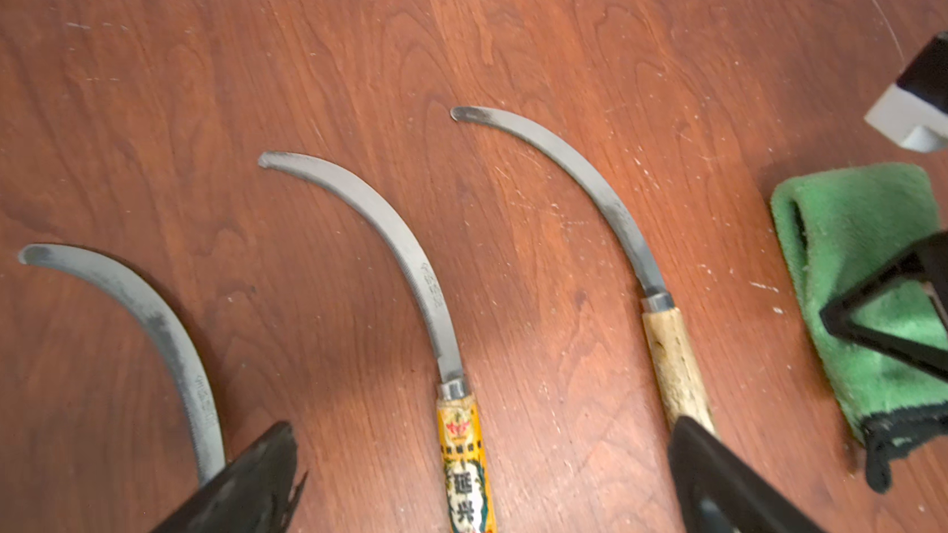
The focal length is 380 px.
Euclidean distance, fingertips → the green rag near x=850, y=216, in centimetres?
26.8 centimetres.
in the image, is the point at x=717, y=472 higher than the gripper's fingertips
No.
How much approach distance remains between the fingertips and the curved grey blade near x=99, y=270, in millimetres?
104 millimetres.
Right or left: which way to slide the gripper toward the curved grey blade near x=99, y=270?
Left.
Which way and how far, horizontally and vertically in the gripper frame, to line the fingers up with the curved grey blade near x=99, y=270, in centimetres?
Left: 20.2 centimetres and down: 2.6 centimetres.
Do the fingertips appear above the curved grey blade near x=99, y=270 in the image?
No.
